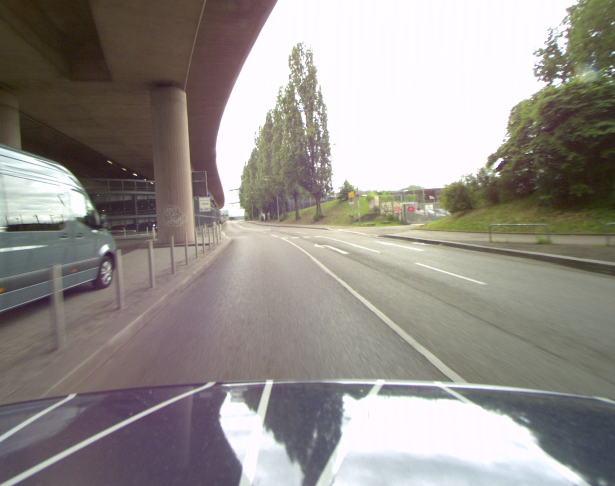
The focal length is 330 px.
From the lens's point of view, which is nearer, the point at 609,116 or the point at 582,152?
the point at 609,116

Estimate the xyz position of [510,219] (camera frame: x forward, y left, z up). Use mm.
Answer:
(17952, -10064, 1260)

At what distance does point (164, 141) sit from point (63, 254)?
13.1m

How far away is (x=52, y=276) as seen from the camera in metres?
4.87

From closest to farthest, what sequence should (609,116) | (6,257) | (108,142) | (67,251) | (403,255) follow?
(6,257)
(67,251)
(403,255)
(609,116)
(108,142)

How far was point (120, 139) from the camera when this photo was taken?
26.5 meters

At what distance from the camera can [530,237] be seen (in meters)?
15.4

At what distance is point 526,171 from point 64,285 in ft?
59.7

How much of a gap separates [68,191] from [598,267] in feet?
39.4

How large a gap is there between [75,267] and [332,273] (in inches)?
249

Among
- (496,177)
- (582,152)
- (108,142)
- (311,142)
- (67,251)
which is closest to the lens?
(67,251)

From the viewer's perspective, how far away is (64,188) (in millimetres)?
5338

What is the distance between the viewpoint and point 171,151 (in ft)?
54.3

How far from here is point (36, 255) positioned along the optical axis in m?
4.48

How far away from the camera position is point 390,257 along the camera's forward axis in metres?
12.6

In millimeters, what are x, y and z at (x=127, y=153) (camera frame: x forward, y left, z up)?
(32300, 19324, 9422)

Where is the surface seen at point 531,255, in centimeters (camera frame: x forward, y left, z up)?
(1138, -694, -32)

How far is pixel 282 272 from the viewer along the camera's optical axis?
383 inches

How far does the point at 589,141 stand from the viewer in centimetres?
1421

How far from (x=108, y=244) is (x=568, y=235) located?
16.6 meters

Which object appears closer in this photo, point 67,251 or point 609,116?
point 67,251

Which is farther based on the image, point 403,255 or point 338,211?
point 338,211

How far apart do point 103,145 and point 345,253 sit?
2672cm
